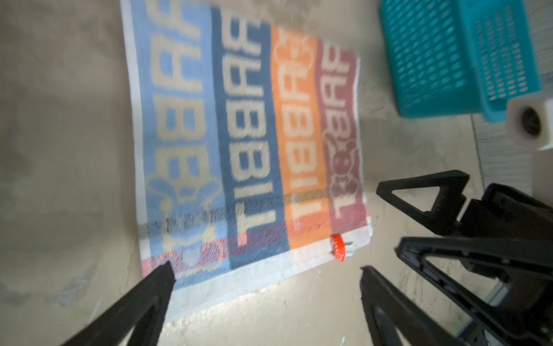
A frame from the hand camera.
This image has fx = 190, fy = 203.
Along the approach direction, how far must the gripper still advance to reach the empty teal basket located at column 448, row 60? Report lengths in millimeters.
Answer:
212 mm
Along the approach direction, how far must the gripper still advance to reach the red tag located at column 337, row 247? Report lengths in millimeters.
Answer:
101 mm
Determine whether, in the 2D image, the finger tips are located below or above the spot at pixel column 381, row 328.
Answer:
above
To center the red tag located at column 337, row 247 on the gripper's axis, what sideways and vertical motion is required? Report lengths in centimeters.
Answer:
right by 8.7 cm / down by 9.2 cm
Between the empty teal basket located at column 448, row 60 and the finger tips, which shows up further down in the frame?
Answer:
the finger tips
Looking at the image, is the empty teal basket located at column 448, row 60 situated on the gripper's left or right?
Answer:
right
